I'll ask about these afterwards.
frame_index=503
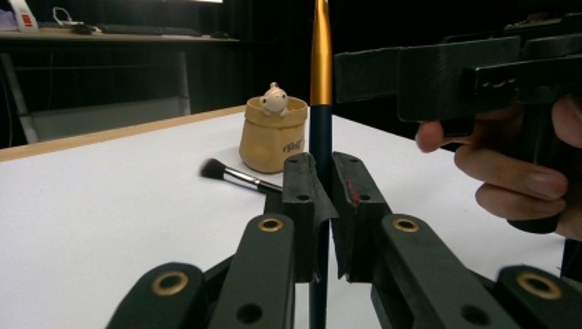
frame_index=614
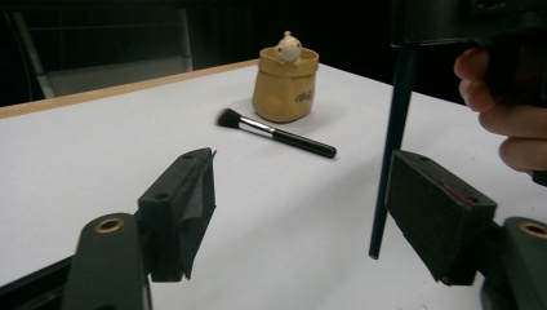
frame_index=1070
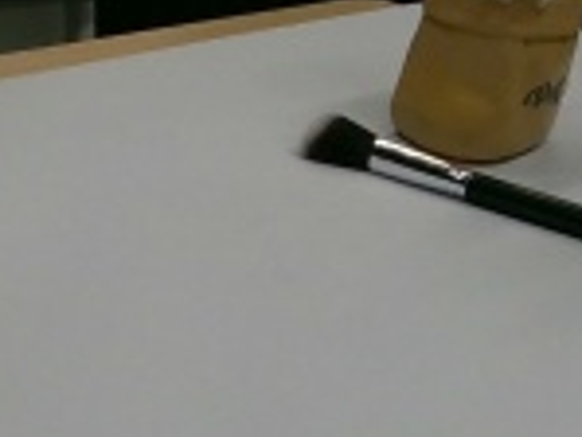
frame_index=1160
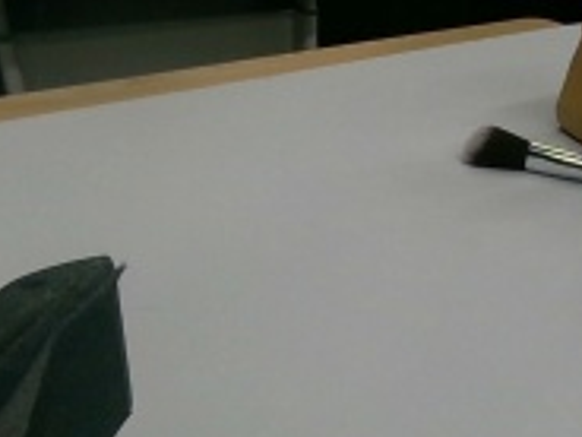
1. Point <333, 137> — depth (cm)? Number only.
41.1
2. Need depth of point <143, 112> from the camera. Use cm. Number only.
43.9
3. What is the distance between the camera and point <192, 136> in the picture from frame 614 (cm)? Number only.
32.3
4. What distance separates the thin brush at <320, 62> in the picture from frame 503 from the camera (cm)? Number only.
9.2
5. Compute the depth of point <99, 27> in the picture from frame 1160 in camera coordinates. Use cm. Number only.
177.0
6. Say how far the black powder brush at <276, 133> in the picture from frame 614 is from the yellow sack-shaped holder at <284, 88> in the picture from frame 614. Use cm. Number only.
5.8
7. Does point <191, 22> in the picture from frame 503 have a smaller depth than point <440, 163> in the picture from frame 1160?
No
